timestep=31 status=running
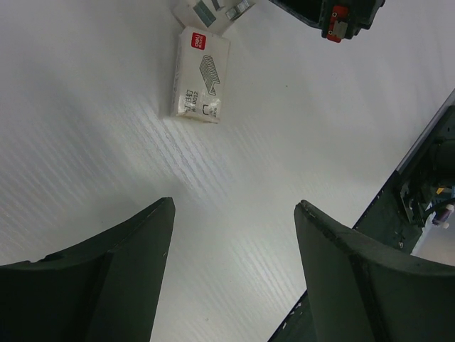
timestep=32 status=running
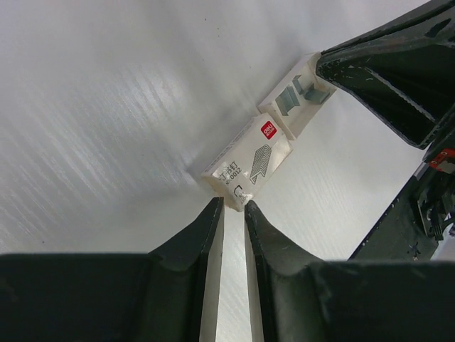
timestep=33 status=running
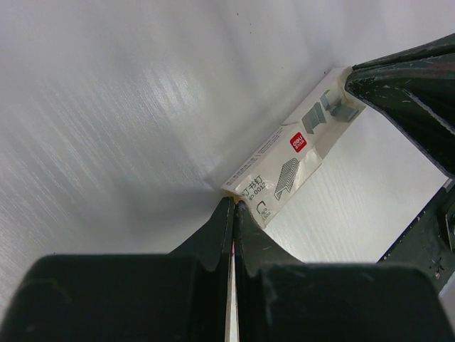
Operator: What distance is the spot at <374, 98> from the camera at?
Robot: about 15.7 cm
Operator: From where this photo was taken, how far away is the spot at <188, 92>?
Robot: about 12.9 cm
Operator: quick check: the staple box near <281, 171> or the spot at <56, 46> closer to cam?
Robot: the spot at <56, 46>
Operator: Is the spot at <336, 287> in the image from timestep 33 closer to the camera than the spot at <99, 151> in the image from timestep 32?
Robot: yes
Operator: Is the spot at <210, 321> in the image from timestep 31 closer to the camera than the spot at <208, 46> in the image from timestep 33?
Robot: no
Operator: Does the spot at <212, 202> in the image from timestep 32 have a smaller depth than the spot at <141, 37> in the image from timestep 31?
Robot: yes
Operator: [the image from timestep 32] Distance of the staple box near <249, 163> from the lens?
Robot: about 15.6 cm
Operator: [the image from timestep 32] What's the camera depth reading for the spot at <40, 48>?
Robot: about 11.2 cm
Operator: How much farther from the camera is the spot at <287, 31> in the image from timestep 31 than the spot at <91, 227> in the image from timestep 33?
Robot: 10.7 cm
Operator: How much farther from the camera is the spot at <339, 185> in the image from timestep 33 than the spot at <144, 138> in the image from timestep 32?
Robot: 5.7 cm
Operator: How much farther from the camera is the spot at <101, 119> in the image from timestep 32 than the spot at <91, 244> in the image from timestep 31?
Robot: 4.1 cm
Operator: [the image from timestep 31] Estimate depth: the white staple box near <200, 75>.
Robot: about 17.2 cm
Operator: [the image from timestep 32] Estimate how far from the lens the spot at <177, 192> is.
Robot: about 15.2 cm
